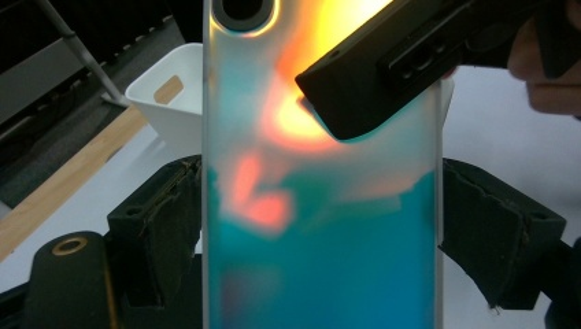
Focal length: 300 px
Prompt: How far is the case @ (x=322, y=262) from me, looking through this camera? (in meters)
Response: 0.078

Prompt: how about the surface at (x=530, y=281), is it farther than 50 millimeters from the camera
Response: yes

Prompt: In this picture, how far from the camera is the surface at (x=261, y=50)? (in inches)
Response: 3.4

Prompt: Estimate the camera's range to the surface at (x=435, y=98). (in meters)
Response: 0.082

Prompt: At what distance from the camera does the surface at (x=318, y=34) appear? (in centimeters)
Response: 8.7

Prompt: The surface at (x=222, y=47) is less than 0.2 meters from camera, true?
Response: yes

